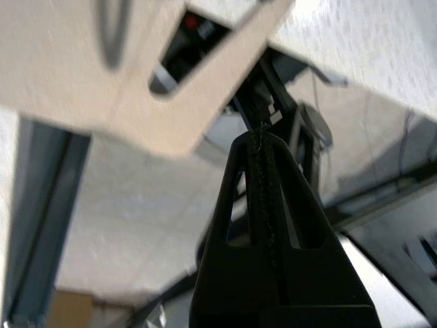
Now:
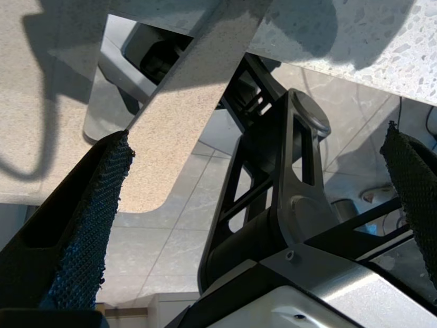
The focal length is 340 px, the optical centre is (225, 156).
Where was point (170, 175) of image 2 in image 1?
[200, 128]
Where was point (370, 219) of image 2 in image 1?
[349, 200]
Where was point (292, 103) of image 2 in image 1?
[300, 114]
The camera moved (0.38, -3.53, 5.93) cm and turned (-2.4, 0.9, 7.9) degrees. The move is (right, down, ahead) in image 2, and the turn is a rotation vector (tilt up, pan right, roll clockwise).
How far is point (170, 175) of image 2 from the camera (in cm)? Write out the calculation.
Same point in image 1: (200, 128)
Lens distortion: small
Without the rotation = (200, 128) rotated by (2.4, -0.9, -7.9) degrees = (190, 118)
Shift in y = 118 − 175 = -57 px
Pixels from centre = 118 − 156 = -38 px
Depth = (focal length × move down − pixels from centre × move ahead) / shift = (340 × (-3.53) − (-38) × 5.93) / (-57) = (-1200.2 − (-225.34)) / (-57) = -974.86 / (-57) = 17.1 cm
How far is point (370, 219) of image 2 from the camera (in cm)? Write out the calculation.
Same point in image 1: (349, 200)
Lens distortion: small
Without the rotation = (349, 200) rotated by (2.4, -0.9, -7.9) degrees = (346, 169)
Shift in y = 169 − 219 = -50 px
Pixels from centre = 169 − 156 = 13 px
Depth = (focal length × move down − pixels from centre × move ahead) / shift = (340 × (-3.53) − 13 × 5.93) / (-50) = (-1200.2 − 77.09) / (-50) = -1277.29 / (-50) = 25.5 cm
